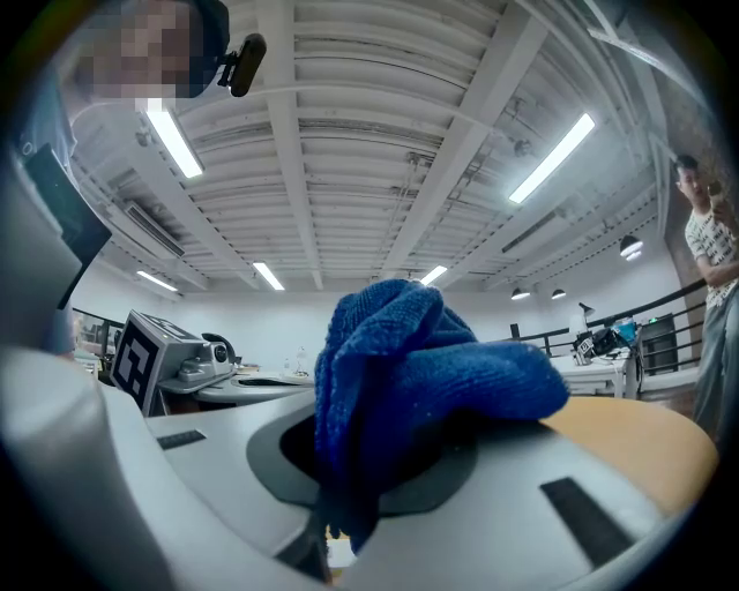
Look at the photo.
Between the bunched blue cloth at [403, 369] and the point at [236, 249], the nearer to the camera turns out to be the bunched blue cloth at [403, 369].
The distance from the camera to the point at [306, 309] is 3.7m.
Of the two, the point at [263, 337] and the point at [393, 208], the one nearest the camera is the point at [393, 208].
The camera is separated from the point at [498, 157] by 1.4m.
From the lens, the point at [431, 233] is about 2.7m away.
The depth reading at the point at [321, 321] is 3.7m.
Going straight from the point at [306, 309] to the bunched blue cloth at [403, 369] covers 3.9m.
